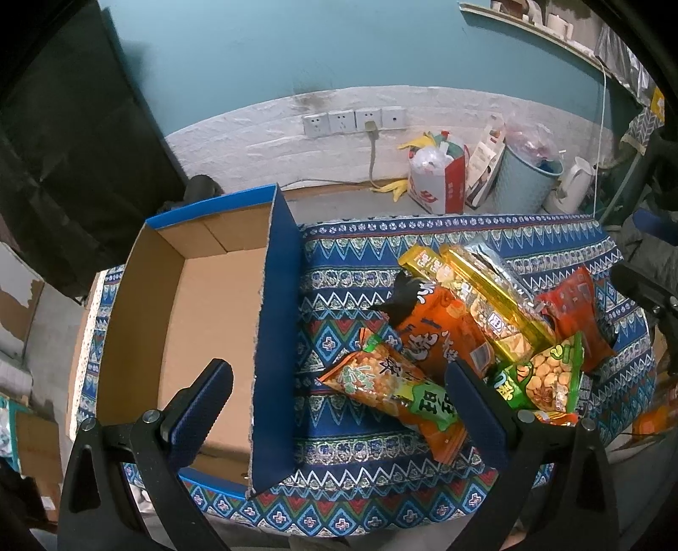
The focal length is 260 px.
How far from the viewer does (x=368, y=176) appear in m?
0.923

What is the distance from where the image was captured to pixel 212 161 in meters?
0.801

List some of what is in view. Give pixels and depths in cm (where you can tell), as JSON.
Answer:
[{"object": "orange-and-green bag", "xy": [394, 390], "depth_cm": 22.3}, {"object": "red bag", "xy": [572, 314]}, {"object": "light blue bin", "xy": [526, 178], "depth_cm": 62.7}, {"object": "red-and-white bag", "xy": [437, 178], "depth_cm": 66.0}, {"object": "green peanut bag", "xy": [547, 377], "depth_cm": 16.5}, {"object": "orange-and-black bag", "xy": [441, 335], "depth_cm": 24.9}]

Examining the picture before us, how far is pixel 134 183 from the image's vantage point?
566 millimetres

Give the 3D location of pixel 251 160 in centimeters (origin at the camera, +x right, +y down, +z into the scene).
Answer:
(-31.1, -45.2, 82.2)

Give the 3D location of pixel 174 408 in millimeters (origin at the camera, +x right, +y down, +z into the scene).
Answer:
(-54, 41, 67)

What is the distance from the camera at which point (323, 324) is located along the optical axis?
0.971ft

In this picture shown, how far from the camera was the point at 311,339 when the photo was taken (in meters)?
0.290

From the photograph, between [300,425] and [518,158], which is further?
[518,158]

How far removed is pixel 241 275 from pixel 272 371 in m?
0.194

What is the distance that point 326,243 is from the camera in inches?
13.92

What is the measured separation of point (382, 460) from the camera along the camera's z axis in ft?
0.726

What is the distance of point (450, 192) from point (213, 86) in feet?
2.656

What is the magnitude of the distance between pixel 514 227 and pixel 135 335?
1.919 feet

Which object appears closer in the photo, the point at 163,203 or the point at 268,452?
the point at 268,452

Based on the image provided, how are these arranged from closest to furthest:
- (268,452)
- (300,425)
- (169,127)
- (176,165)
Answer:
(268,452) → (300,425) → (169,127) → (176,165)

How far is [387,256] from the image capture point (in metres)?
0.349

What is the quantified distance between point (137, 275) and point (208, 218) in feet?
0.440
